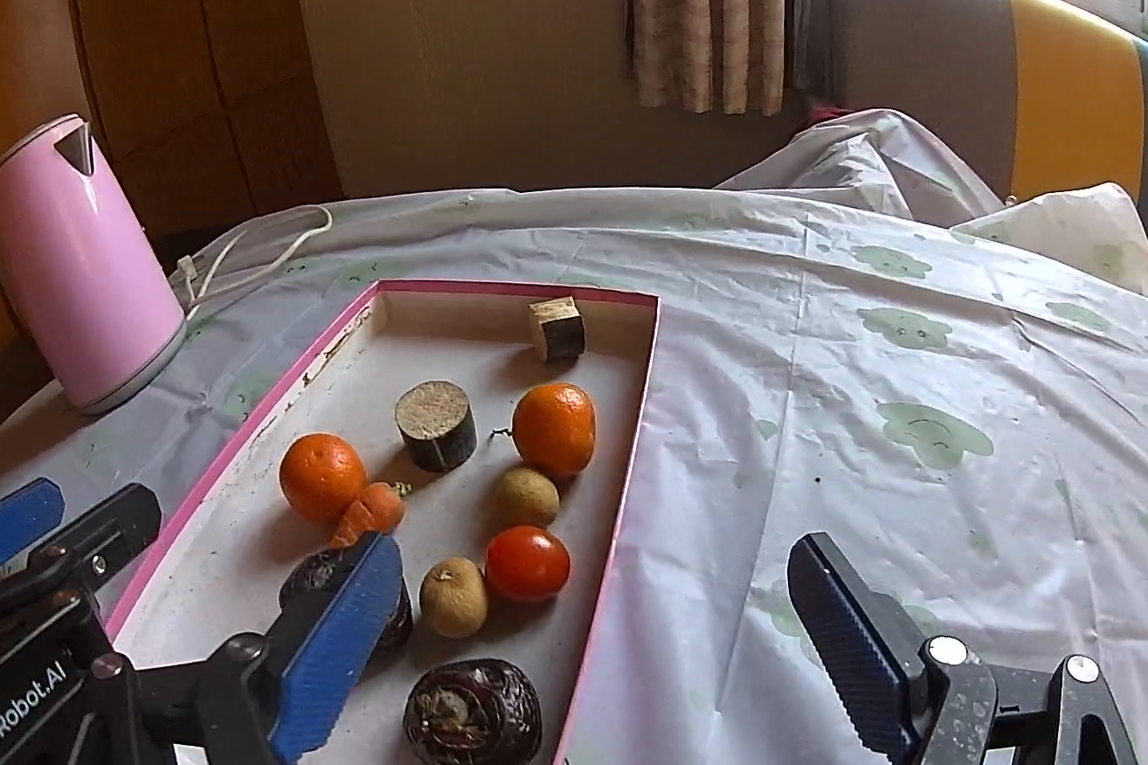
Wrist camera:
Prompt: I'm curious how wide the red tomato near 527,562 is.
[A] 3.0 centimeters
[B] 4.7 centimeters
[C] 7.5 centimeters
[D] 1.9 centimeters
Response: [A]

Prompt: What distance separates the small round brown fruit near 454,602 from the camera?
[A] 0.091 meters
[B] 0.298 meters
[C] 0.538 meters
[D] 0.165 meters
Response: [D]

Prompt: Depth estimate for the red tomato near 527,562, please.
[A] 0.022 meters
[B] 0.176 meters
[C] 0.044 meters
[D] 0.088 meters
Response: [B]

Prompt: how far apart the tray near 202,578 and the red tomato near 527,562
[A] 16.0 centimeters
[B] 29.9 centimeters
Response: [A]

